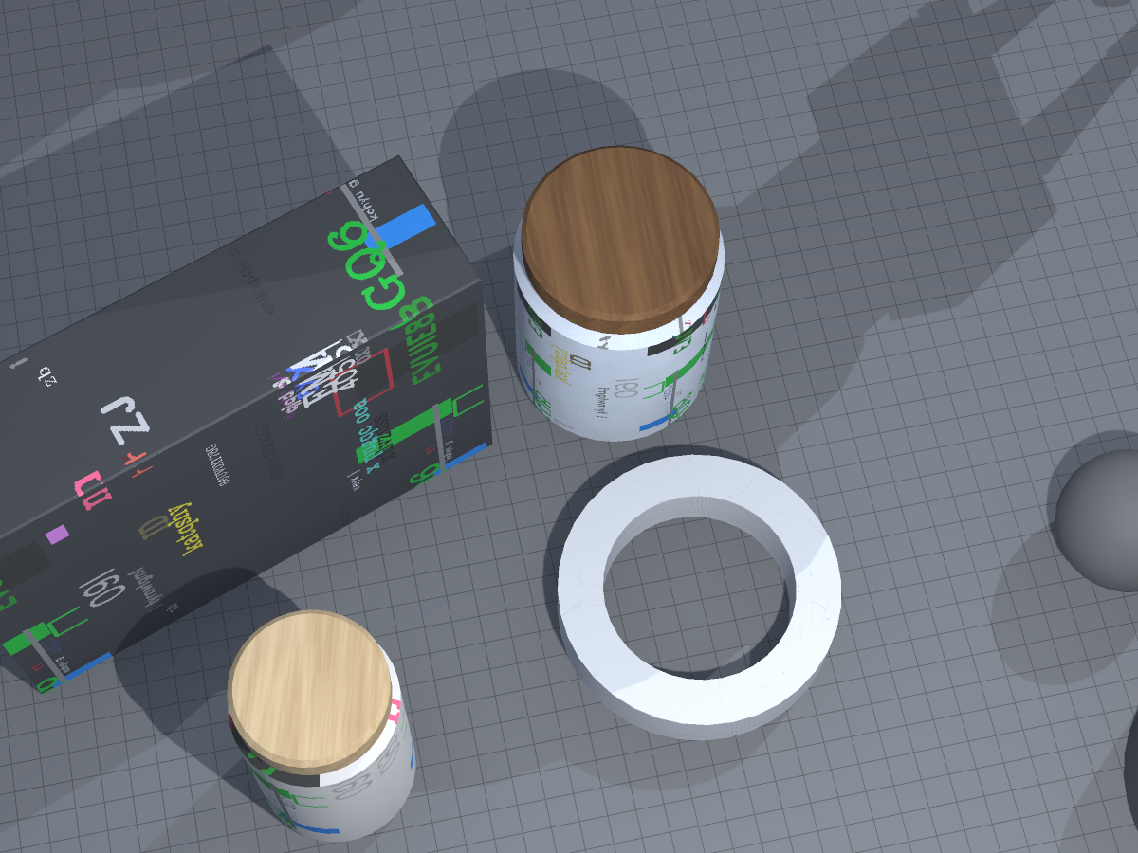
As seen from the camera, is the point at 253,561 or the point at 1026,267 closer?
the point at 253,561

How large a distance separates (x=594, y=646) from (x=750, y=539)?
8.7cm

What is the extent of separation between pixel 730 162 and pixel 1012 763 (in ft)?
0.94

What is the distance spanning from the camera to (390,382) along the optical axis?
0.77 meters

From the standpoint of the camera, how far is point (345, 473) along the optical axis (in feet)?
2.69

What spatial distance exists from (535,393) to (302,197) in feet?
0.48

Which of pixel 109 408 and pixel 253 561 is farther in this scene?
pixel 253 561

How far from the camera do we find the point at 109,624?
2.680 ft

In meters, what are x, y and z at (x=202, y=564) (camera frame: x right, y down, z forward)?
(-0.141, 0.053, 0.818)

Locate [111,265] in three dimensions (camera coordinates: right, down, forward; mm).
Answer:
(-197, -69, 914)

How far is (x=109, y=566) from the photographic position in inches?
30.37

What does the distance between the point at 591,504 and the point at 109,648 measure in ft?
0.65

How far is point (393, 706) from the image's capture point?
73.7 centimetres

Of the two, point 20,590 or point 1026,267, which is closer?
point 20,590

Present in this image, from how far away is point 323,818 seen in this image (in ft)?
2.54

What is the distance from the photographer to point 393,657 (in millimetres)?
848

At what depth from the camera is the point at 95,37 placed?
958mm
